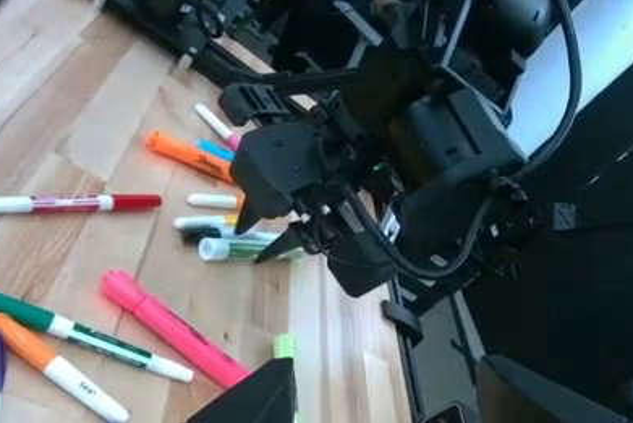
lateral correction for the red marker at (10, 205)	Left.
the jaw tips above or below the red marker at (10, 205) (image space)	Below.
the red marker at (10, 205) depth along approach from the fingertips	23.0 centimeters.
